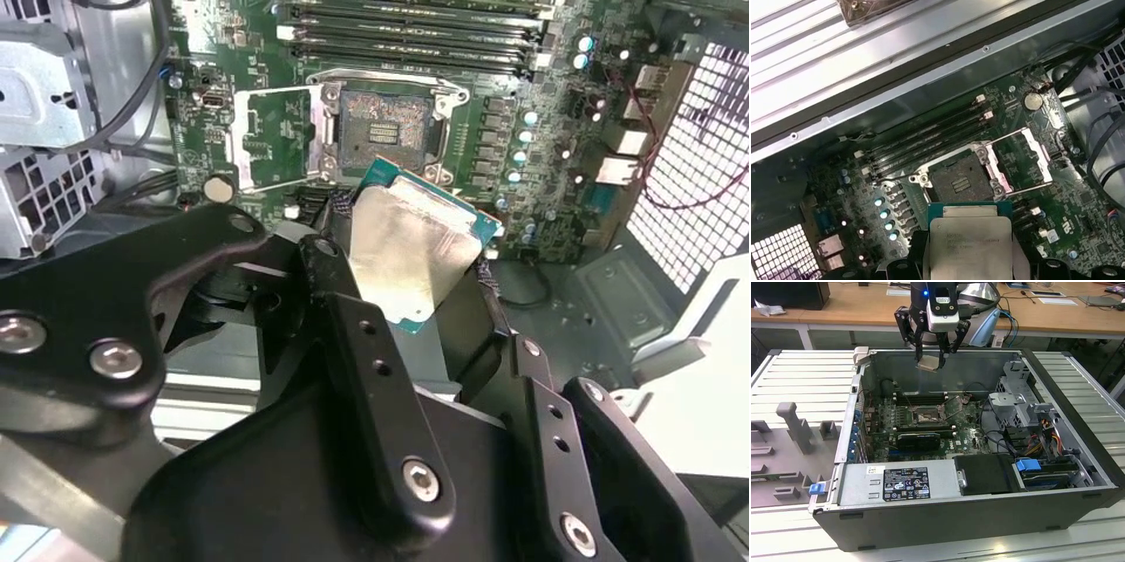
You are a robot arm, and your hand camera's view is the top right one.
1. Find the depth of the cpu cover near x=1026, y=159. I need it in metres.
It's 0.333 metres away.
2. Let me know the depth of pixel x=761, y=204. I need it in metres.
0.237 metres.
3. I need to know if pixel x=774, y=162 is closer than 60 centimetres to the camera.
yes
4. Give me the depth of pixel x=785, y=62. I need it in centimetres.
Maybe 38.0 centimetres.
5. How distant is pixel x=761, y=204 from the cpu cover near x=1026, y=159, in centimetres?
Roughly 25.6 centimetres.
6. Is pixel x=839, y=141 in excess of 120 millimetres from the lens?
yes
